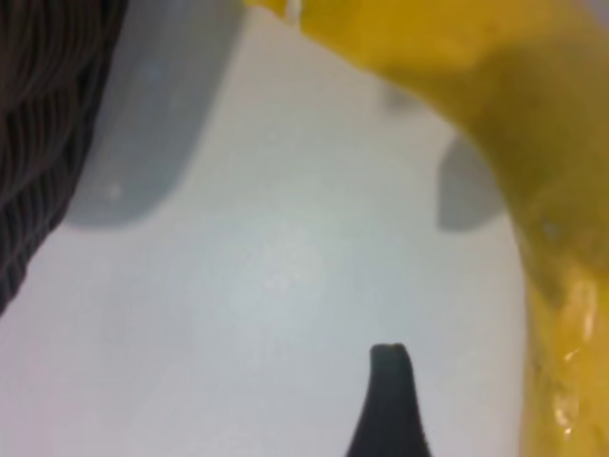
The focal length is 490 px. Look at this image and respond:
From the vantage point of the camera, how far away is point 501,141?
0.138 meters

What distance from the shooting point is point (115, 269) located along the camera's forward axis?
6.37 inches

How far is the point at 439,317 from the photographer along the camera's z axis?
15.4 cm

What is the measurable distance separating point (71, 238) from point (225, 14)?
86mm

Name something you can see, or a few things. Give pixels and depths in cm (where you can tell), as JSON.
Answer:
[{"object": "banana", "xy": [495, 86], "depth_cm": 13.3}, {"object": "basket", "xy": [38, 114]}]

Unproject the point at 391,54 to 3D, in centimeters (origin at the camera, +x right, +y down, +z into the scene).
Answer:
(2.3, -4.5, 13.5)

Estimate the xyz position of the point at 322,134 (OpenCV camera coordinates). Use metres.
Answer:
(0.004, -0.025, 0.144)

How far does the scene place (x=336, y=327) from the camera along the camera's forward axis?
159 millimetres

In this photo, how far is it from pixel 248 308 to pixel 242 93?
0.068 m

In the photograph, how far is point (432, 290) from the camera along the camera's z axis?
15.2 centimetres

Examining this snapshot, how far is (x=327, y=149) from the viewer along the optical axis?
145 millimetres

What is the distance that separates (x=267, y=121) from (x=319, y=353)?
0.077 meters

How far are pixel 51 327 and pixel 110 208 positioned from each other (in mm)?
50

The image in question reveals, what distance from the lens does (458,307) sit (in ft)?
0.501

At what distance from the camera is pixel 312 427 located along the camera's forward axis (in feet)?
0.553
